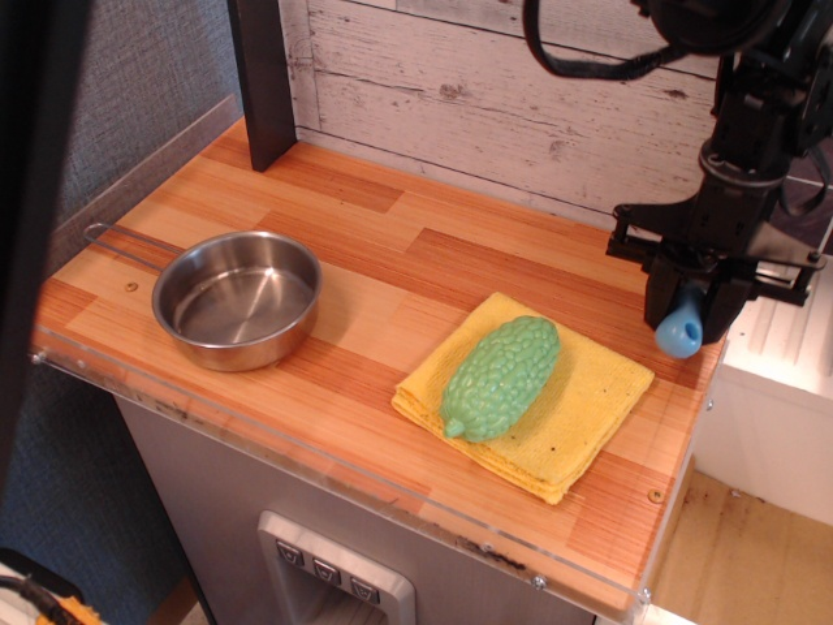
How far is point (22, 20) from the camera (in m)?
0.118
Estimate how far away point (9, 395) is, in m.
0.153
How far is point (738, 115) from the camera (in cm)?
34.7
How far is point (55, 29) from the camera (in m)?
0.122
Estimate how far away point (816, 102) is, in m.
0.324
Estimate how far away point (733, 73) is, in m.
0.353
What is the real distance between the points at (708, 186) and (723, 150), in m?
0.018
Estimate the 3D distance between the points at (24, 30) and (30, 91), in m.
0.010
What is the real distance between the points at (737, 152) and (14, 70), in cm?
31.5
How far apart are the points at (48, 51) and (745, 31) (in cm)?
21.5
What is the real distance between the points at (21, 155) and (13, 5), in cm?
2.4
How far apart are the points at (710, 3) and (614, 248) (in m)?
0.196
